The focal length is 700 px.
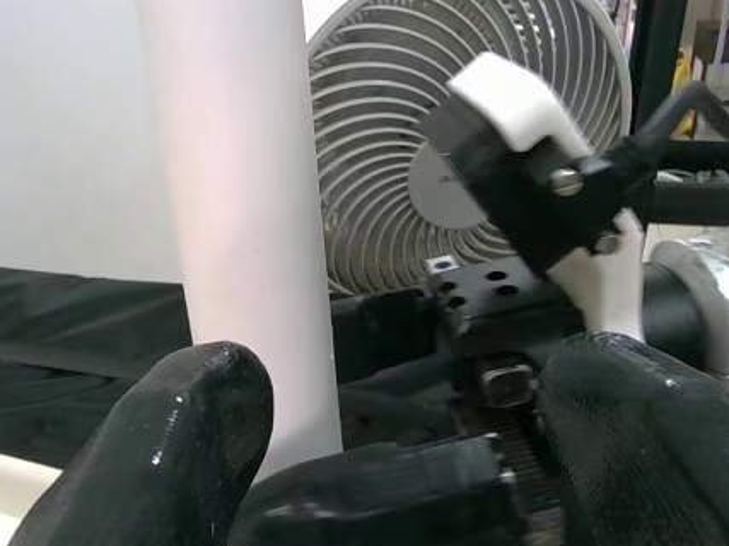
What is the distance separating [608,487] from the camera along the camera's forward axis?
0.268ft

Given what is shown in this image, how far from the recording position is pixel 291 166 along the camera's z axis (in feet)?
0.530

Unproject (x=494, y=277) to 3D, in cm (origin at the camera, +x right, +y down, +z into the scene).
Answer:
(4.0, 0.2, 21.3)

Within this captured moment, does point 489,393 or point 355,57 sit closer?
point 489,393

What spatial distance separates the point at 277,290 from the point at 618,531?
102 millimetres

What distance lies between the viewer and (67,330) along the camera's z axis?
39.1 cm

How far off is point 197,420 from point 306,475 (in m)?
0.084

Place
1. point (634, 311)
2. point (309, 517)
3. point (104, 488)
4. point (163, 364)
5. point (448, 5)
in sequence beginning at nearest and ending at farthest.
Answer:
1. point (104, 488)
2. point (163, 364)
3. point (309, 517)
4. point (634, 311)
5. point (448, 5)

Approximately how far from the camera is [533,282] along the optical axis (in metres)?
0.204

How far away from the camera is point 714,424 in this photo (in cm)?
6.8

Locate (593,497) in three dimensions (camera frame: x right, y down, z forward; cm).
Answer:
(2.9, 2.9, 8.7)

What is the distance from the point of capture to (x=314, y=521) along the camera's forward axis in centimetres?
14.2

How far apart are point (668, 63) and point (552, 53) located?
285 millimetres

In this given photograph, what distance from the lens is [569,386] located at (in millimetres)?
95

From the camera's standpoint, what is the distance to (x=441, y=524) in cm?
14.5

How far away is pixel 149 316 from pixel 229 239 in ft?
0.853

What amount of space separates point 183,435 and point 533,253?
0.131 metres

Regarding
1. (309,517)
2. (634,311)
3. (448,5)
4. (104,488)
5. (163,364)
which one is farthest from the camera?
(448,5)

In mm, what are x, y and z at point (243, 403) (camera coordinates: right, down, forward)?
(-17, 18, 93)

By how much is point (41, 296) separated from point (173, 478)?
0.404 meters

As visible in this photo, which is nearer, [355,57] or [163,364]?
[163,364]

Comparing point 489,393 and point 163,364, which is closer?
point 163,364

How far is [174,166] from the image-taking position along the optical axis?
0.158 m
